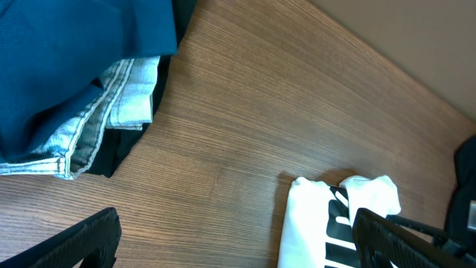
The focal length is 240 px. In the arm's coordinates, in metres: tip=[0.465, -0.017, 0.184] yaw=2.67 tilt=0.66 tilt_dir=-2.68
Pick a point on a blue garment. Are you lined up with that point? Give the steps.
Blue garment: at (65, 37)
Where the gripper would land, going straight down: (163, 173)
Offset right in the picture ~ -0.076 m
Offset up in the picture ~ 0.092 m
Picture right, in the arm's axes = (cos(yaw), sin(yaw)) = (cos(2.67), sin(2.67)) = (-0.891, 0.454)
Picture up, in the arm's axes = (-sin(yaw), cos(yaw)) = (-0.454, -0.891)
Move = offset right * picture right + offset up * picture up = -0.076 * (-0.891, 0.454) + 0.092 * (-0.454, -0.891) = (0.026, -0.116) m
Target = tip + move = (0.465, -0.017) + (0.026, -0.116) = (0.491, -0.133) m
Distance to move = sqrt(0.026**2 + (-0.116)**2) = 0.119 m
Lined up (within 0.02 m)? 0.119 >= 0.02, so no
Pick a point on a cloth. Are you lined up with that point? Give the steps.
Cloth: at (317, 246)
Where the gripper would land, going straight down: (163, 173)
Offset right in the picture ~ 0.195 m
Offset up in the picture ~ -0.098 m
Picture right, in the arm's axes = (cos(yaw), sin(yaw)) = (cos(2.67), sin(2.67)) = (-0.891, 0.454)
Picture up, in the arm's axes = (-sin(yaw), cos(yaw)) = (-0.454, -0.891)
Move = offset right * picture right + offset up * picture up = 0.195 * (-0.891, 0.454) + (-0.098) * (-0.454, -0.891) = (-0.129, 0.176) m
Target = tip + move = (0.465, -0.017) + (-0.129, 0.176) = (0.336, 0.159) m
Distance to move = sqrt((-0.129)**2 + 0.176**2) = 0.218 m
Lined up (within 0.02 m)? 0.218 >= 0.02, so no
